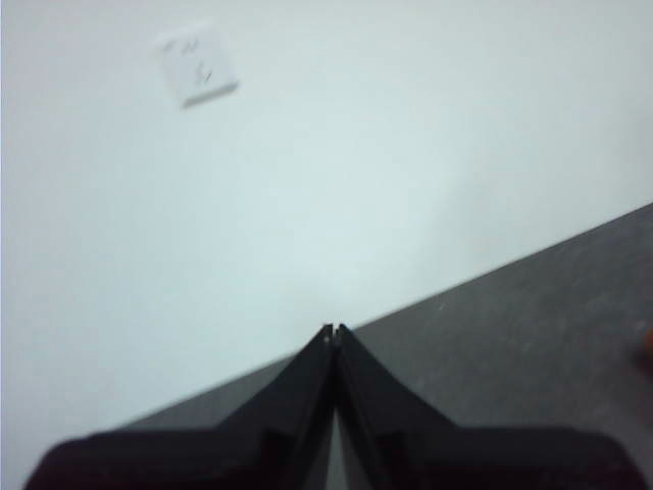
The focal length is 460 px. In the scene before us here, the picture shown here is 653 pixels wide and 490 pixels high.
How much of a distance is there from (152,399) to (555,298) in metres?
0.69

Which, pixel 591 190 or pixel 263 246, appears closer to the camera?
pixel 263 246

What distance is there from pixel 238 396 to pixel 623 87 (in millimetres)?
879

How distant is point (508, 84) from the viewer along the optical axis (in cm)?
79.5

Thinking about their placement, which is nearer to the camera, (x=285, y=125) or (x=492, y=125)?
(x=285, y=125)

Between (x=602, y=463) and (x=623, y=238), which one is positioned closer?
(x=602, y=463)

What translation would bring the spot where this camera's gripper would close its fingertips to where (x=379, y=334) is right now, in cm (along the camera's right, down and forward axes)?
(8.0, 13.1, 69.1)

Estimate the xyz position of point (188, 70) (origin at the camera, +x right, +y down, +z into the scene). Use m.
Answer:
(-0.221, -0.265, 0.705)

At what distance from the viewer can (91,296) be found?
73.7cm

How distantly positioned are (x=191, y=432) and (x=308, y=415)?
0.104 feet

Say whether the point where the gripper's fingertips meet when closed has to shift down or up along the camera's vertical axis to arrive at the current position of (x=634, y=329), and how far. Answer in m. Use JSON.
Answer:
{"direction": "down", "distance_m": 0.086}

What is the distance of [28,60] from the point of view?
2.167 feet

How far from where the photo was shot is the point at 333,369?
4.42 inches

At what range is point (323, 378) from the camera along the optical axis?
0.10 metres

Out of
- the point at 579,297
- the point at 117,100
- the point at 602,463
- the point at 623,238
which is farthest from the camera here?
the point at 623,238

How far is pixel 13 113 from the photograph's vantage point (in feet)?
2.19

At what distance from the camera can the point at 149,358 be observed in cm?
77.5

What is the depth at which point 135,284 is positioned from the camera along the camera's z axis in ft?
2.45

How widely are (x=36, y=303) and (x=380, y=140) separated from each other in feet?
1.98

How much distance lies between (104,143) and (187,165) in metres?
0.12

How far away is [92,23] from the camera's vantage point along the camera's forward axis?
0.67 m

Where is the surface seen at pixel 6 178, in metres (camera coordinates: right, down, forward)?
(-0.480, -0.099, 0.681)

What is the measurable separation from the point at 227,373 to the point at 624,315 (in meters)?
0.64

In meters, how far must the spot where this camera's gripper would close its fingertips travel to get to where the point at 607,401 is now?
0.52

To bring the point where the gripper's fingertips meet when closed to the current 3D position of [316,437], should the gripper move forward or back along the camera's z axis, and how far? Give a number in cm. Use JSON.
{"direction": "back", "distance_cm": 3.4}

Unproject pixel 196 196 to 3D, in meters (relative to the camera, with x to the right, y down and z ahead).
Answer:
(-0.220, -0.079, 0.742)

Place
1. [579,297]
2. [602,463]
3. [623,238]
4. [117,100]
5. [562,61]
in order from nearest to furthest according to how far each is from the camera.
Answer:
1. [602,463]
2. [117,100]
3. [579,297]
4. [562,61]
5. [623,238]
